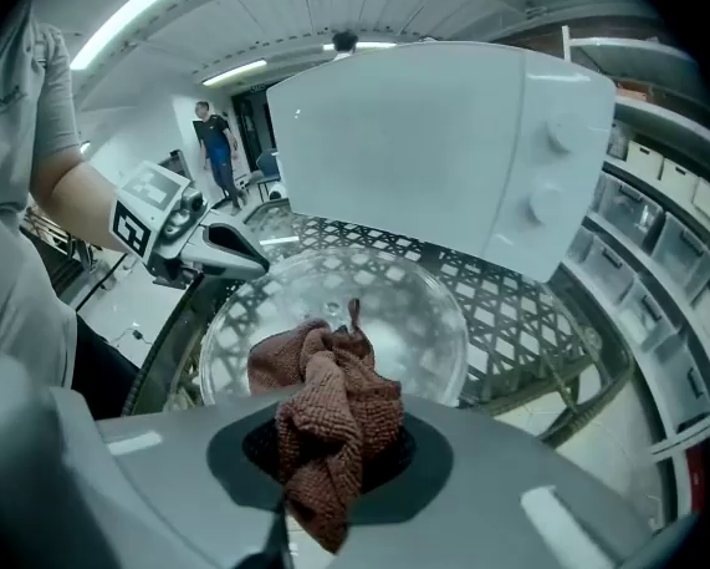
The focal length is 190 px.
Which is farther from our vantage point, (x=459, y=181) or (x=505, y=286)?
(x=505, y=286)

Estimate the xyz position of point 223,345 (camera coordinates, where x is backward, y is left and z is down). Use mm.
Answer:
(-170, 143, 66)

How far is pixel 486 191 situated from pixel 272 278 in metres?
0.286

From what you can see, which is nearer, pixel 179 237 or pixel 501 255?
pixel 179 237

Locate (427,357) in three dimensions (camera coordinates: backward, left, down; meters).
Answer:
(-0.160, -0.066, 0.066)

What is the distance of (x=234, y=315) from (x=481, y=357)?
277mm

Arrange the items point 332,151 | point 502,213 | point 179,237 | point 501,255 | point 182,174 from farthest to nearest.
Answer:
point 182,174 → point 332,151 → point 501,255 → point 502,213 → point 179,237

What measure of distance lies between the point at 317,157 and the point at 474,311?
1.021 feet

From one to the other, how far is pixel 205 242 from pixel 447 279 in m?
0.308

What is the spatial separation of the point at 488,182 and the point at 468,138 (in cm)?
5.0

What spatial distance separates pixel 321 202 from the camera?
32.1 cm

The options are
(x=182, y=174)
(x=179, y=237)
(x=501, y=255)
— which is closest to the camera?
(x=179, y=237)

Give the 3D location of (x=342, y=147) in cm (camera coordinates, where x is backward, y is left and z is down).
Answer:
(-23.5, 1.4, -19.5)

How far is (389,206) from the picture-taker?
0.259m

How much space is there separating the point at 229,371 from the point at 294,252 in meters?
0.219

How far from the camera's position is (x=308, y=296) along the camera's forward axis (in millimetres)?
233

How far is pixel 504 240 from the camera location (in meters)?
0.195

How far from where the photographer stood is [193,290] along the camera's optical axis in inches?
9.28

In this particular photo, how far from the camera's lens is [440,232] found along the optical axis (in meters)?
0.240

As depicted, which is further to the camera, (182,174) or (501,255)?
(182,174)

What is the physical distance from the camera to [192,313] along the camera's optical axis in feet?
0.680

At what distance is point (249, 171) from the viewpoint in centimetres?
457.9

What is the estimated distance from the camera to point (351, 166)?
0.817 ft
